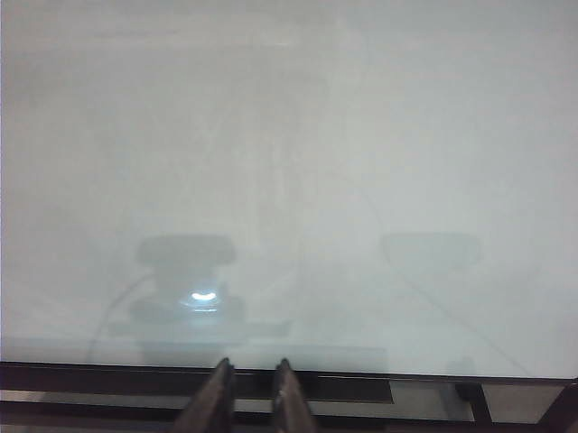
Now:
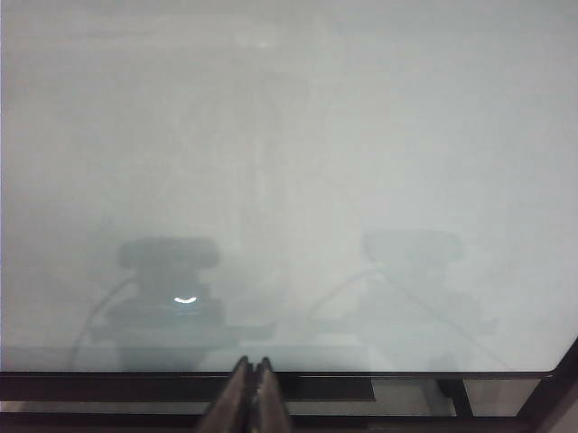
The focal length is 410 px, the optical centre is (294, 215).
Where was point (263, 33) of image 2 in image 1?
[283, 32]
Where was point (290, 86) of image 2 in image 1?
[309, 84]
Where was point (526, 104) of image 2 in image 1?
[552, 103]
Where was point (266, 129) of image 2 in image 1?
[285, 128]
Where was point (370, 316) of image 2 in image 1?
[387, 317]
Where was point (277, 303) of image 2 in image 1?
[293, 302]
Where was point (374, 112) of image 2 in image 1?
[394, 111]
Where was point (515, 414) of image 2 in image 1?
[536, 421]
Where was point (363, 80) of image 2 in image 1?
[384, 79]
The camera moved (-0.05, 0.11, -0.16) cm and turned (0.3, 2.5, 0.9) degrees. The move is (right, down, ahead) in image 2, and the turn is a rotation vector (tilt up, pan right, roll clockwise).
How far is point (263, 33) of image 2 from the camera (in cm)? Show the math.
Same point in image 1: (283, 32)
Lens distortion: small
Without the rotation = (283, 32) rotated by (-0.3, -2.5, -0.9) degrees = (262, 34)
Parallax in x = 262 − 263 = -1 px, too small to triangulate
Depth ≈ 25.5 cm
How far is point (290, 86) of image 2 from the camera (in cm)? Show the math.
Same point in image 1: (309, 84)
Lens distortion: small
Without the rotation = (309, 84) rotated by (-0.3, -2.5, -0.9) degrees = (289, 86)
Parallax in x = 289 − 290 = -1 px, too small to triangulate
Depth ≈ 27.7 cm
